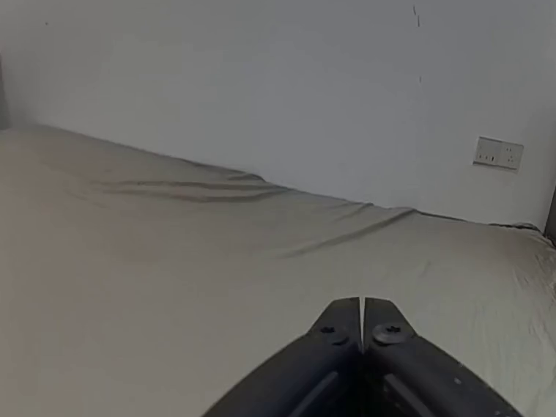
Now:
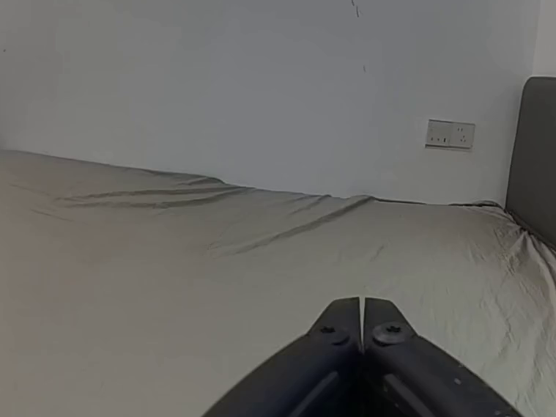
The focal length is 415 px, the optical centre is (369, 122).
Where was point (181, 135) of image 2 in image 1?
[224, 128]
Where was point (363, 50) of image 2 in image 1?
[420, 61]
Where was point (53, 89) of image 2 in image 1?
[94, 68]
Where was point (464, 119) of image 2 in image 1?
[513, 140]
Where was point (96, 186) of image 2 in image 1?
[132, 173]
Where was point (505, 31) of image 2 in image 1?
out of view
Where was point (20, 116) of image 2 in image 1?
[55, 92]
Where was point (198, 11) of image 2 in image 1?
[255, 4]
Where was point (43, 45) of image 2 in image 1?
[88, 22]
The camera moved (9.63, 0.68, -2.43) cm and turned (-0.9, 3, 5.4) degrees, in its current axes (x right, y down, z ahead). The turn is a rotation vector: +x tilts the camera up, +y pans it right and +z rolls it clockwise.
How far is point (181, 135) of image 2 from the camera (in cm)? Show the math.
In image 1: (224, 128)
Lens distortion: too large to triangulate
Estimated depth: about 133.7 cm
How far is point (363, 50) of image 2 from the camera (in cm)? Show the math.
In image 1: (420, 61)
Lens distortion: small
With the camera's turn undone = (420, 61) rotated by (0.9, -3, -5.4) degrees = (392, 51)
Parallax in x = 392 - 363 = 29 px
Pixels from centre = 392 - 369 = 23 px
Depth = (focal length * move right - pixels from centre * move ahead) / parallax = (415 * 9.63 - 23 * (-2.43)) / 29 = (3996.45 - (-55.89)) / 29 = 4052.34 / 29 = 139.7 cm
